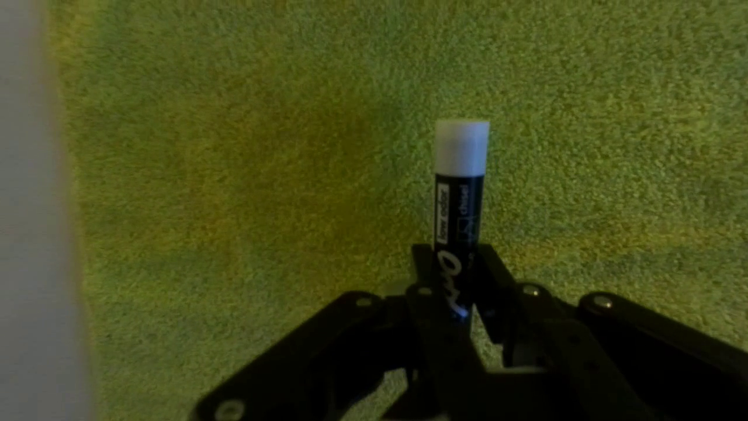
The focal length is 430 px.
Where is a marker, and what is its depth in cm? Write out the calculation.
Location: (460, 133)
Edges: (434, 218), (480, 222)
Size in pixels = √((480 − 434)² + (222 − 218)²) = 46 px
Real size ≈ 1.6 cm
Depth = focal length × real size ÷ size in pixels = 430 × 1.6 ÷ 46 = 15.0 cm
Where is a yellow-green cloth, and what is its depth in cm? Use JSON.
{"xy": [255, 107], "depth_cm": 18.8}
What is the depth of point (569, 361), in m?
0.090
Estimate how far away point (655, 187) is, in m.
0.169
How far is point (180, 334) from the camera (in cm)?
22.7
